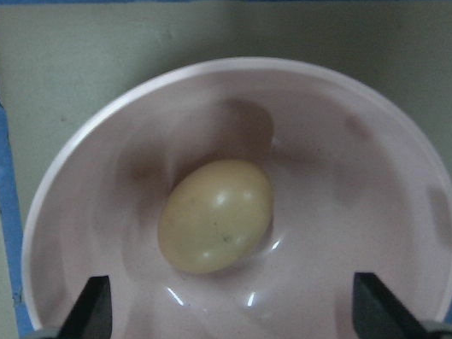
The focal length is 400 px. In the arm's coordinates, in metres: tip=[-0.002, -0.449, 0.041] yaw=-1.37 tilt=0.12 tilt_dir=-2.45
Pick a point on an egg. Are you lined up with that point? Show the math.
Egg: pixel (215, 213)
Where the gripper would land: (224, 268)
Offset right in the image ≈ -0.005 m
Offset up in the image ≈ 0.026 m
Image right, in the arm's axes = (cos(yaw), sin(yaw)) = (cos(-1.37), sin(-1.37)) = (0.199, -0.980)
Image up, in the arm's axes = (-sin(yaw), cos(yaw)) = (0.980, 0.199)
Move = offset right × image right + offset up × image up = -0.005 × (0.199, -0.980) + 0.026 × (0.980, 0.199) = (0.024, 0.010) m
Goal = tip + move = (-0.002, -0.449) + (0.024, 0.010) = (0.022, -0.439) m
Distance to move = √(0.024² + 0.010²) = 0.026 m
Lined up (within 0.02 m)? 0.026 ≥ 0.02, so no
